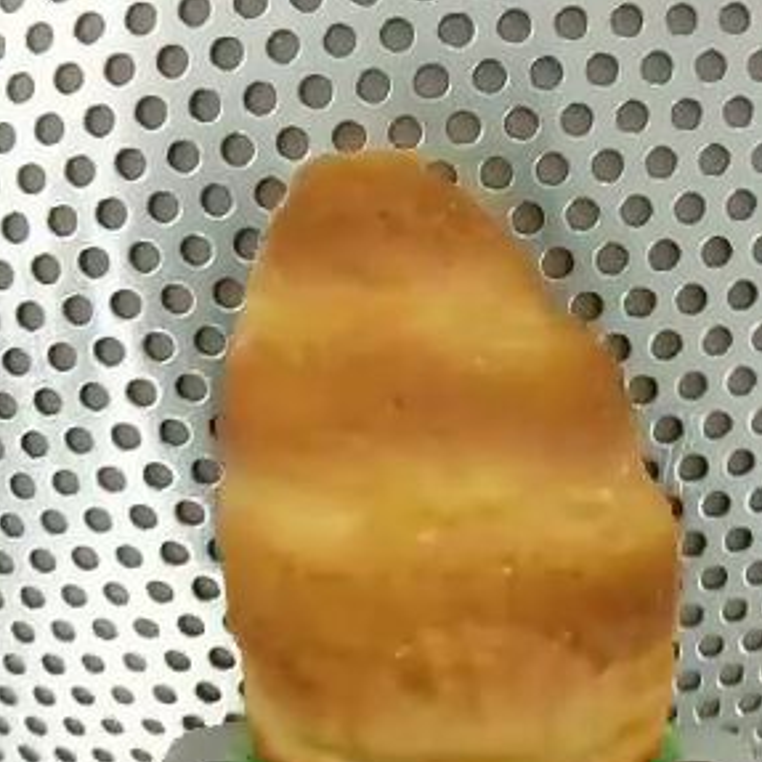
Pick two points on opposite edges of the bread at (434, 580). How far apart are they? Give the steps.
Physical size ~ 4.7 cm
Edge pixels: (226, 573), (675, 589)
Size in pixels = sqrt((675 - 226)**2 + (589 - 573)**2) = 449 px
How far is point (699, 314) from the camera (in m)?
0.143
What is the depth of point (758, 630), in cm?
16.3
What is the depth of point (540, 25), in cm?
12.9
